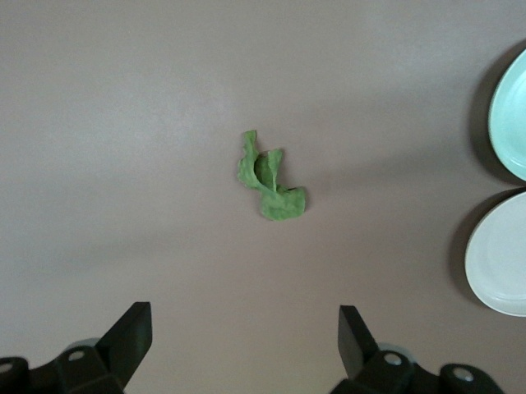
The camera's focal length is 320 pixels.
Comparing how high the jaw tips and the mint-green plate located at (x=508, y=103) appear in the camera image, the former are lower.
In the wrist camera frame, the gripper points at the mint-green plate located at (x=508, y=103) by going up.
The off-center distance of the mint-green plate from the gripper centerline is 12.7 inches to the right.
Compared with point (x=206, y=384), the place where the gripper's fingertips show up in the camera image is higher.
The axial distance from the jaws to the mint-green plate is 10.2 inches.
